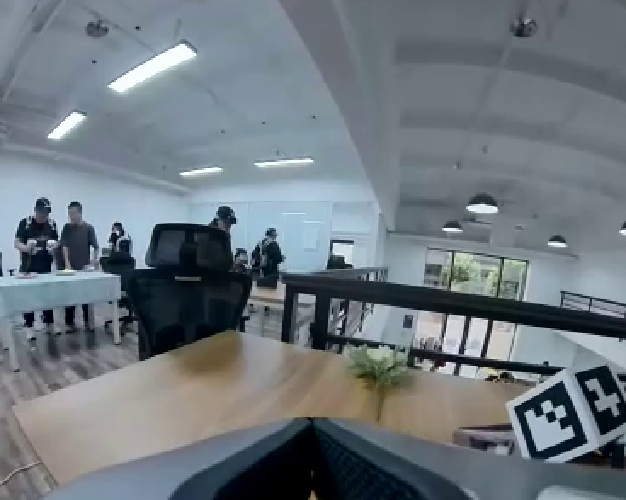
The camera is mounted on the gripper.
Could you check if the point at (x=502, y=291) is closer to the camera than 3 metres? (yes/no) no
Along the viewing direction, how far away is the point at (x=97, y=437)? approximately 0.309 metres
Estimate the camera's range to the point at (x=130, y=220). approximately 5.563 metres
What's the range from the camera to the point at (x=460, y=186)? approximately 5.853 metres
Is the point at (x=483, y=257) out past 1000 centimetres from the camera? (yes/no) no
